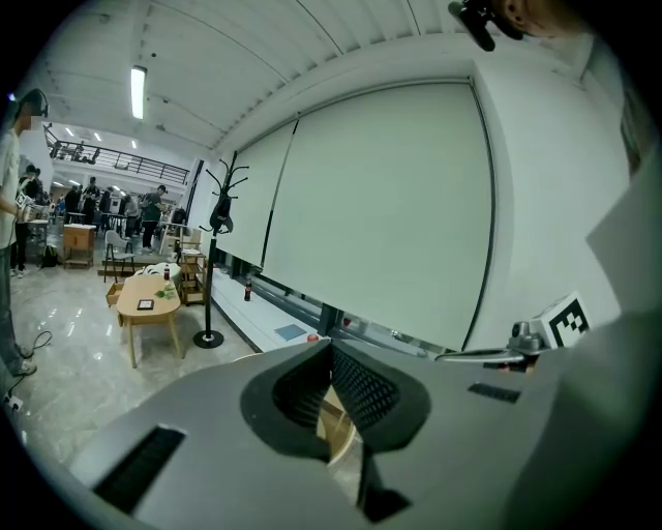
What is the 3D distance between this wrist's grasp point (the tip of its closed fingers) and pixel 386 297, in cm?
83.5

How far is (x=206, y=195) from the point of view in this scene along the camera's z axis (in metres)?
2.515

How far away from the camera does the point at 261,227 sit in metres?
1.581

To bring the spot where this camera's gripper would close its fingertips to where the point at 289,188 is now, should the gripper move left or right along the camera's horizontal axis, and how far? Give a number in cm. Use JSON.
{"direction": "left", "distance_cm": 40.9}

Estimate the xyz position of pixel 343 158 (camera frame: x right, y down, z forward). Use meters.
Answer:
(0.098, -0.811, 1.066)

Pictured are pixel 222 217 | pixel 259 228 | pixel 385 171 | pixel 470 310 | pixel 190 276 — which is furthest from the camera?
pixel 190 276

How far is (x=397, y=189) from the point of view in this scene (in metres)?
0.856

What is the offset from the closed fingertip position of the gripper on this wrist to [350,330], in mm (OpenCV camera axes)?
(150, 505, 1132)

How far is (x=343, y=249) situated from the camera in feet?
3.391

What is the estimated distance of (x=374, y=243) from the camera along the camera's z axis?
923 mm

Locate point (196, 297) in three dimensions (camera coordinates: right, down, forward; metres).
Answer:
(-1.851, 0.459, 1.722)

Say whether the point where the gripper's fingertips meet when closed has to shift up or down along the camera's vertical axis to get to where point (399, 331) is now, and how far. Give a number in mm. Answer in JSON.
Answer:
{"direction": "down", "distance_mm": 334}

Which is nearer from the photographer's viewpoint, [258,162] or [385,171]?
[385,171]

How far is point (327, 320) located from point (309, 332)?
18.8 centimetres

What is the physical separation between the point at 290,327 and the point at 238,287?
3.614 feet

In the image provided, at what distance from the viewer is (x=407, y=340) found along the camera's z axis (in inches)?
42.75

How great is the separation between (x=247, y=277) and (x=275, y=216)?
3.801 feet

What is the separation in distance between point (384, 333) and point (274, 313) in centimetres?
101.1

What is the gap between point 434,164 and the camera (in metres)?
0.734

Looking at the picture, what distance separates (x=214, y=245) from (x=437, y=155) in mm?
1754

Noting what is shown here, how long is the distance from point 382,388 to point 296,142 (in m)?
1.930

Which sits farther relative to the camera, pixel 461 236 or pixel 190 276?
pixel 190 276

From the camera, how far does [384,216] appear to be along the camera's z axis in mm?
897

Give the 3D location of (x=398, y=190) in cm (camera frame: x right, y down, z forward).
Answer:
(40.9, -44.4, 85.2)

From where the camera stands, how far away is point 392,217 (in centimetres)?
87.0

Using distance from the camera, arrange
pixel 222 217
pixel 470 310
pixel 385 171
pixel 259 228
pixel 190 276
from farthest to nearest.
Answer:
pixel 190 276
pixel 259 228
pixel 222 217
pixel 385 171
pixel 470 310

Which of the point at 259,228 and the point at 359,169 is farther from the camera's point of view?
the point at 259,228
